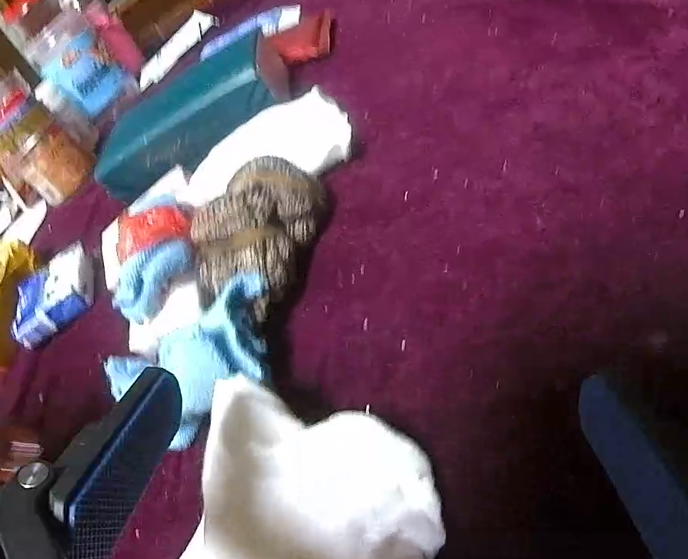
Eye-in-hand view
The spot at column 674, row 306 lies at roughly 4.8 inches from the camera.
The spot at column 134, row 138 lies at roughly 11.7 inches from the camera.
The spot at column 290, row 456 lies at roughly 5.0 inches from the camera.
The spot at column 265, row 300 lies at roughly 7.4 inches from the camera.
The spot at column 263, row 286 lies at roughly 7.0 inches from the camera.
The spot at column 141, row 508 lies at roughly 7.2 inches from the camera.
